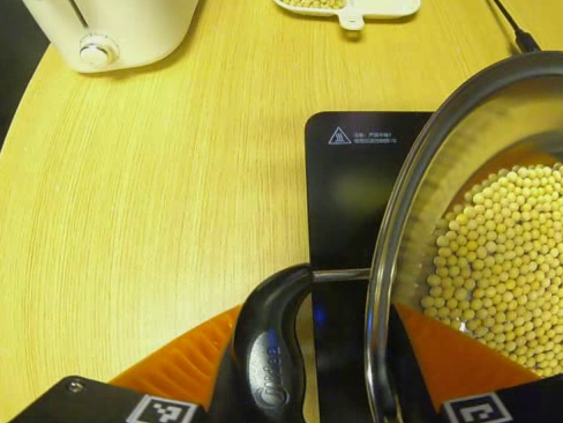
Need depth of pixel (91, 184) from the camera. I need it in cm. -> 26.5 centimetres
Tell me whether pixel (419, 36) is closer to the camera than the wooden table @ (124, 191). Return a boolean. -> False
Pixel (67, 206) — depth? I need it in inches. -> 10.2 inches
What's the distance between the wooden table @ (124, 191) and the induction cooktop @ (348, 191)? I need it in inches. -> 6.6 inches
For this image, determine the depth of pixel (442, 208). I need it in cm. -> 17.8 centimetres
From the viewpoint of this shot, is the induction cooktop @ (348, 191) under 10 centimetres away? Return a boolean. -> False
